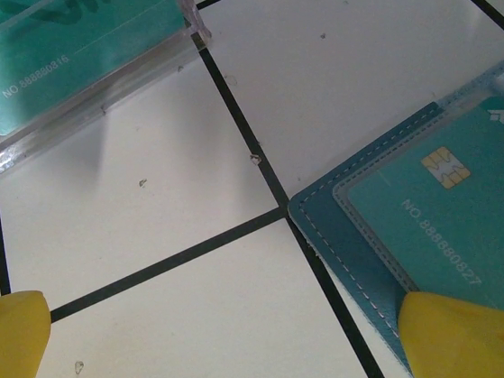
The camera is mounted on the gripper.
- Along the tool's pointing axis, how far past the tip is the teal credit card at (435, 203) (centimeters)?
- 1.8cm more.
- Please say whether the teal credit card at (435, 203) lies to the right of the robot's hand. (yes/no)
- yes
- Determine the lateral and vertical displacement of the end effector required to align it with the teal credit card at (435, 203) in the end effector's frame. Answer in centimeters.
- The gripper should go 5.9cm right and 2.3cm up.
